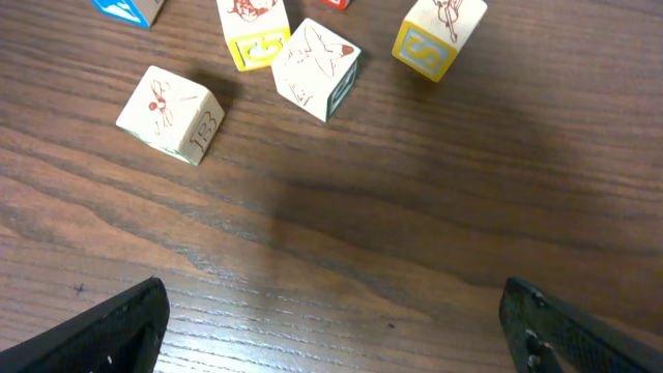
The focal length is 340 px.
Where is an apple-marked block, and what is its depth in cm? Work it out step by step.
Position in the image: (314, 65)
Endpoints: (294, 102), (337, 35)
Apparent size = √((337 − 294)² + (102 − 35)²) = 80 px
Physical size ≈ 3.7 cm
Depth = focal length × physical size / apparent size = 340 × 3.7 / 80 = 15.7 cm
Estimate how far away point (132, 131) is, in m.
0.141
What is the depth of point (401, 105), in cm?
17.9
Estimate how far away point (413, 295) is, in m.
0.159
